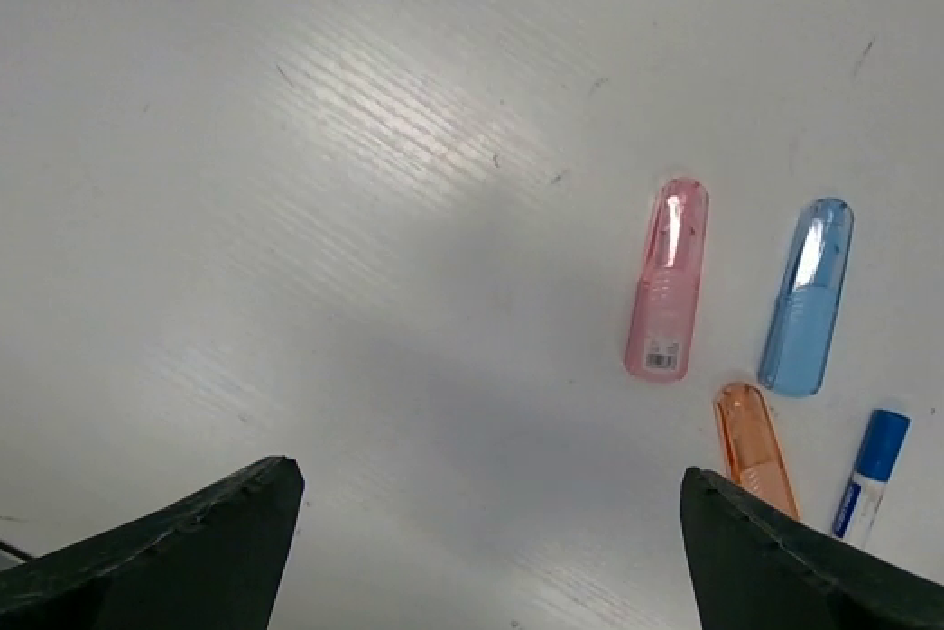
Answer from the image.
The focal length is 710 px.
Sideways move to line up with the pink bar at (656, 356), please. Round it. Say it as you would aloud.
Right seven centimetres.
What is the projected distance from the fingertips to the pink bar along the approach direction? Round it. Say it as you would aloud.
Thirteen centimetres.
